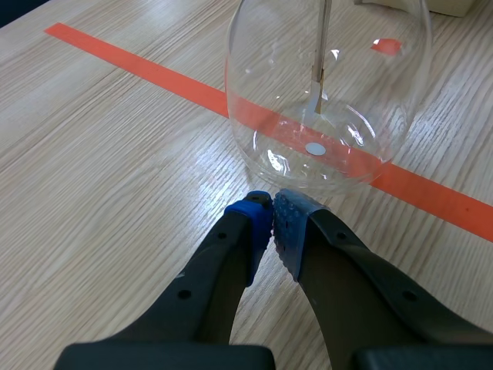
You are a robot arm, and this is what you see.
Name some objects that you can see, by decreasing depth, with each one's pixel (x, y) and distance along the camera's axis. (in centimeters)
1. clear plastic cup: [402, 93], 20.1 cm
2. red tape strip: [474, 216], 14.9 cm

